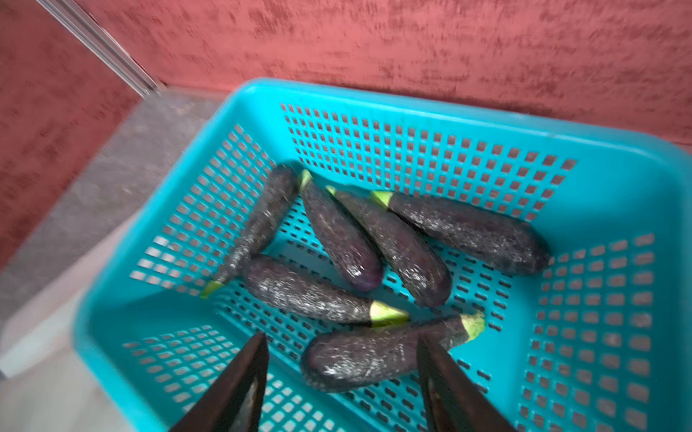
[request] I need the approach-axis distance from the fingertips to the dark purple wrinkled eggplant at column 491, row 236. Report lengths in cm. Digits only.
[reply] 10.3
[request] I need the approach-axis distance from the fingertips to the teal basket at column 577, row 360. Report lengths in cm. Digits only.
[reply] 3.1
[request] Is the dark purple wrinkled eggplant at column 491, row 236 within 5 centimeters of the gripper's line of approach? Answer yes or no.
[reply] no
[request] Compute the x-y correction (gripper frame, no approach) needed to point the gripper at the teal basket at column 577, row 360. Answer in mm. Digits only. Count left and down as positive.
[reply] -140, 51
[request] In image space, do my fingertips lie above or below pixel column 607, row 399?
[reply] above
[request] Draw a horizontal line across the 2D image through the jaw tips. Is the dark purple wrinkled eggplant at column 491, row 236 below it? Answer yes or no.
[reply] no
